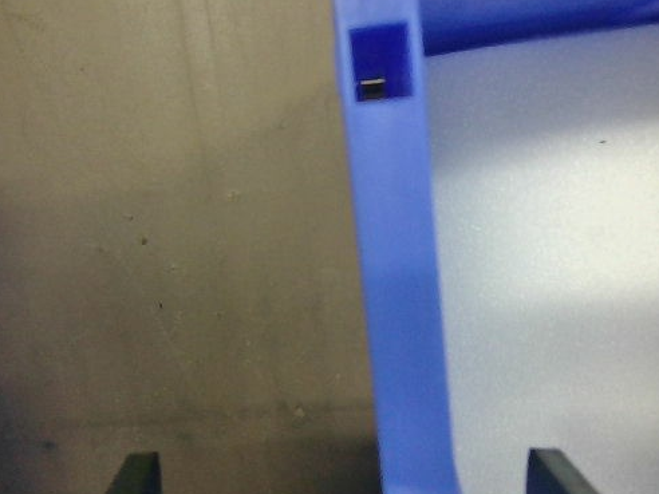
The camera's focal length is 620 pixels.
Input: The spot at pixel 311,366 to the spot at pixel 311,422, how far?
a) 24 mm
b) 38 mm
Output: a
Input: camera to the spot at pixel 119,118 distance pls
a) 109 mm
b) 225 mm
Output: b
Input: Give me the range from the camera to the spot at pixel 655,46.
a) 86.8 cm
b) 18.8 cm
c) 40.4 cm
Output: b
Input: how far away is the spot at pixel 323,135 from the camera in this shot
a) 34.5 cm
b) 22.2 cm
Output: b
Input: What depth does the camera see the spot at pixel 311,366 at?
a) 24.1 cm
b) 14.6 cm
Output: a
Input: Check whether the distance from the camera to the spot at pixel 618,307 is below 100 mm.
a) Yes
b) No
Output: b
